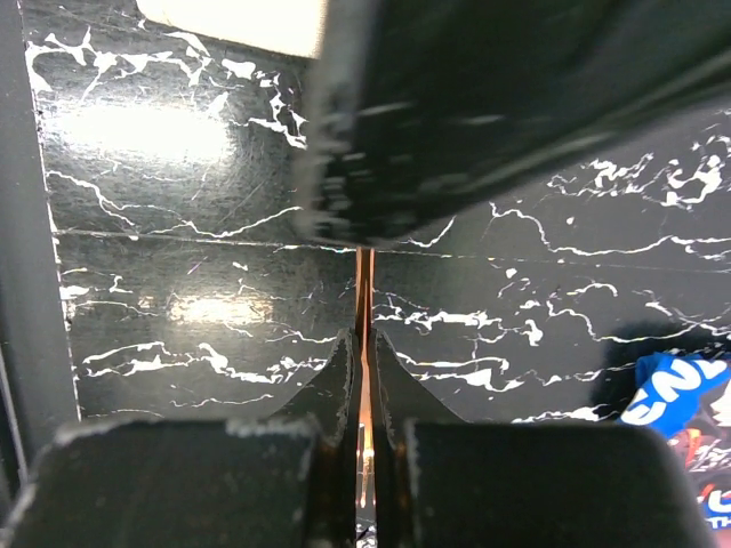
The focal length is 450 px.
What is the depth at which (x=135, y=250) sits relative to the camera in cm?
23.1

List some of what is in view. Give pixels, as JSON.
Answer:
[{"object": "thin copper fork", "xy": [366, 285]}]

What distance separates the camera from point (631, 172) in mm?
276

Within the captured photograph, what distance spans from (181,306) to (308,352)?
0.079 metres

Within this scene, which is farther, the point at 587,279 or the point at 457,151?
the point at 587,279

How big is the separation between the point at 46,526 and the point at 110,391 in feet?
0.884

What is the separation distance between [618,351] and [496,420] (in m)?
0.106

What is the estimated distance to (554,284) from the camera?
0.298 metres

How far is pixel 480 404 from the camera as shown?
1.071ft

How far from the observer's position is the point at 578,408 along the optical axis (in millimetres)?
351

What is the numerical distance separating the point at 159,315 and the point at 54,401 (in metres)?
0.084

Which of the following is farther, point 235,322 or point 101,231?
point 235,322

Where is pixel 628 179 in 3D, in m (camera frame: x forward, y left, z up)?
(0.278, -0.162, 0.062)

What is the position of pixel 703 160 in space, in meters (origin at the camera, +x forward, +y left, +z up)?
(0.284, -0.214, 0.076)

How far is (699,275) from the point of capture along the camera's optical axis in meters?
0.323

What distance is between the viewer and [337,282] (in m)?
0.263

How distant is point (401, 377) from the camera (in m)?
0.099

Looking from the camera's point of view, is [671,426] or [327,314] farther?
[671,426]
